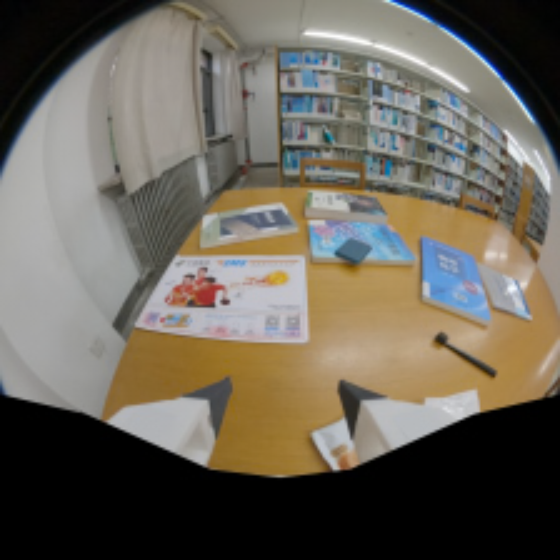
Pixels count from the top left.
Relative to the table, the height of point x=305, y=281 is 0.0 cm.
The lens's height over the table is 28.3 cm.
